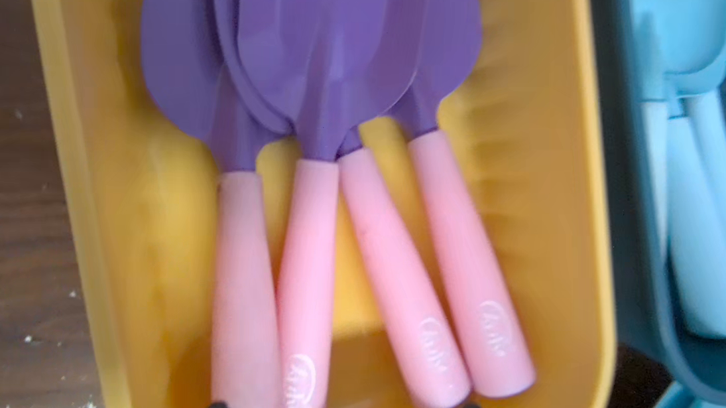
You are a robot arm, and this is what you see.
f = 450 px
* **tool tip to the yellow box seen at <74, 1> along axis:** 6 centimeters
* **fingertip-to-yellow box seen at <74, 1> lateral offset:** left 7 centimeters
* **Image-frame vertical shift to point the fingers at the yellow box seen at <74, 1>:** up
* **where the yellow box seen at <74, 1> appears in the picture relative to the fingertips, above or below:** above
